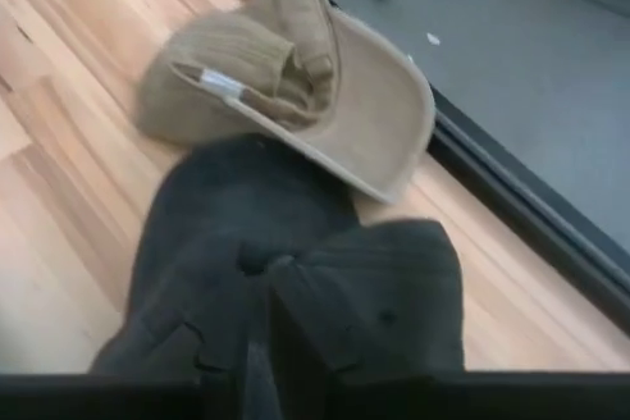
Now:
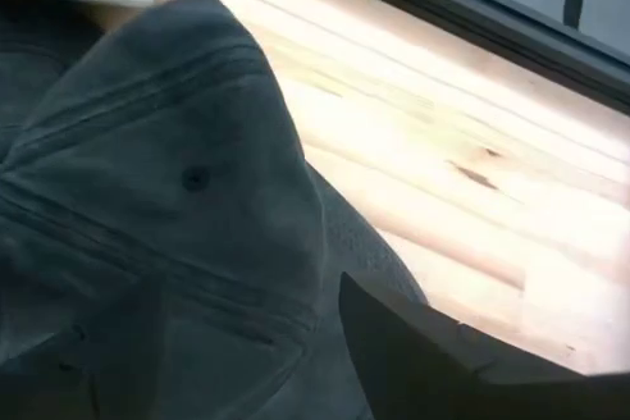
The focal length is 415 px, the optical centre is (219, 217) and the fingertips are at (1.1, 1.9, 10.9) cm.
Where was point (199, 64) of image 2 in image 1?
[418, 257]
